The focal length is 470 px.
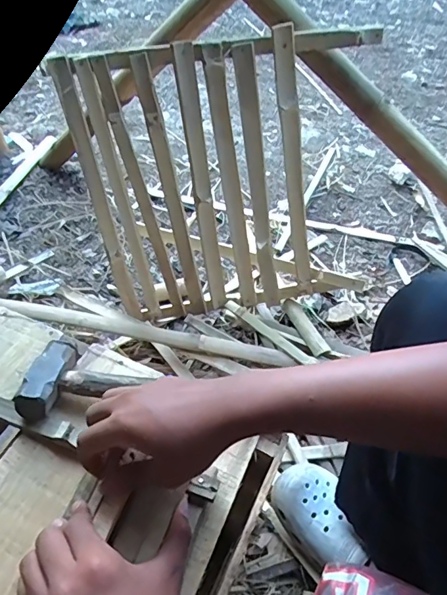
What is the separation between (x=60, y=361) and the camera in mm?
469

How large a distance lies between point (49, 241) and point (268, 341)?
58.3 centimetres

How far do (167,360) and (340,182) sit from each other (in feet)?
2.42

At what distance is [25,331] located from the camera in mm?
522

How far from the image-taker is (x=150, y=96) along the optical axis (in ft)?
2.32

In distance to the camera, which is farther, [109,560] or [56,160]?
[56,160]

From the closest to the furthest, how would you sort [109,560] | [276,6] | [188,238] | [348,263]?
[109,560], [276,6], [188,238], [348,263]

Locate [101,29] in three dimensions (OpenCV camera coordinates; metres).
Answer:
(-0.507, -1.115, 1.940)

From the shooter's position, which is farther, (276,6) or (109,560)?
(276,6)

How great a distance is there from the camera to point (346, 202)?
1.25m

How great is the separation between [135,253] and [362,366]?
60.9 cm

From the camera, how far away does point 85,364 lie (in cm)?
50.9

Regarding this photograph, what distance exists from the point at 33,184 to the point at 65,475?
38.70 inches

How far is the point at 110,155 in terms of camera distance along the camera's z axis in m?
0.76

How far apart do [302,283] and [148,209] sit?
1.113ft

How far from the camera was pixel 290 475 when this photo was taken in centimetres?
69.3

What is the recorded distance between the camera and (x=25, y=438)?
0.45 m

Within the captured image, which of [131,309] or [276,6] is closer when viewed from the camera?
[276,6]

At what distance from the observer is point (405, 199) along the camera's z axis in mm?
1264

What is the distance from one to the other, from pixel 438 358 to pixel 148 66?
57.3 centimetres

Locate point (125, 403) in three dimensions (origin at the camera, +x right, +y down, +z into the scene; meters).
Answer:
(-0.079, 0.086, 0.377)

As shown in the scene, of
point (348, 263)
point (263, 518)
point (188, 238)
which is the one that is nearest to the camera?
point (263, 518)

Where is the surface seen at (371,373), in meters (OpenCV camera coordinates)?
(0.106, 0.055, 0.335)
